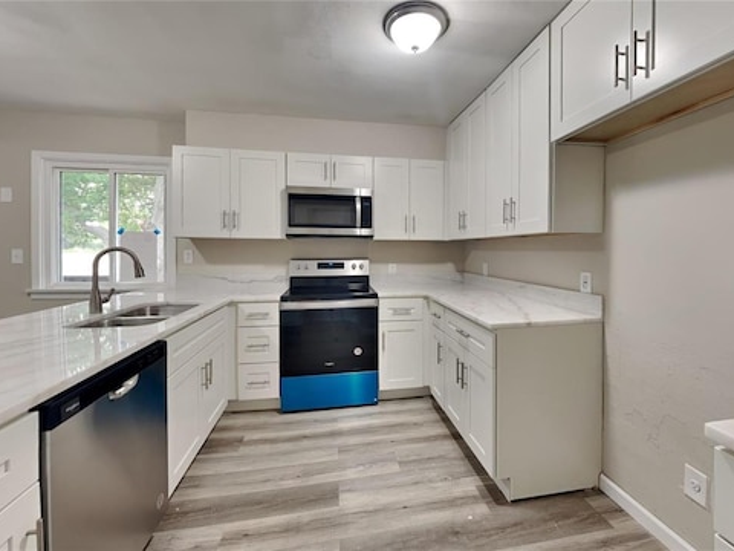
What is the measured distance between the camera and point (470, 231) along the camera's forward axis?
277cm

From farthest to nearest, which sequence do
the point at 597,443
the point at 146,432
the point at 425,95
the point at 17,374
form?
the point at 425,95 → the point at 597,443 → the point at 146,432 → the point at 17,374

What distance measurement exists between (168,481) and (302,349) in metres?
1.25

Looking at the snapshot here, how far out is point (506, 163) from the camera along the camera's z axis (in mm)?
2212

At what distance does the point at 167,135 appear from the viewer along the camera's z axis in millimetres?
3453

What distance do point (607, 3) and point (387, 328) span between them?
231 cm

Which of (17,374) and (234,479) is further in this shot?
(234,479)

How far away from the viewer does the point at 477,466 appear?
210 centimetres

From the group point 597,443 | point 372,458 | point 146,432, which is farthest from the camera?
point 372,458

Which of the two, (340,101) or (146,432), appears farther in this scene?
(340,101)

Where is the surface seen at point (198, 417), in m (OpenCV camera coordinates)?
(-0.95, 0.80, 2.15)

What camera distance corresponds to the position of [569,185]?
1.81 meters

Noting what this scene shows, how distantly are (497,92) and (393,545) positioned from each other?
2.55 metres

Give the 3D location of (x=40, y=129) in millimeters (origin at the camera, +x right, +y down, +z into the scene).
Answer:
(-2794, -1258, 3352)

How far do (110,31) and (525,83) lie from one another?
2286mm

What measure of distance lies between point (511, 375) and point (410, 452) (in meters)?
0.89

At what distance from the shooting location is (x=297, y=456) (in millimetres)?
2262

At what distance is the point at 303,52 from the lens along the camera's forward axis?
2.22 metres

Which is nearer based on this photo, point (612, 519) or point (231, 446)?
point (612, 519)

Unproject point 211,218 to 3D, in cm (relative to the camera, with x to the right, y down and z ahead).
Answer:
(-125, -47, 309)

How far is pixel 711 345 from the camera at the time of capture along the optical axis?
1303 mm

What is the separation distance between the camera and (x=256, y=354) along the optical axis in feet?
9.44

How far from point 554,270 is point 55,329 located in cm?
254
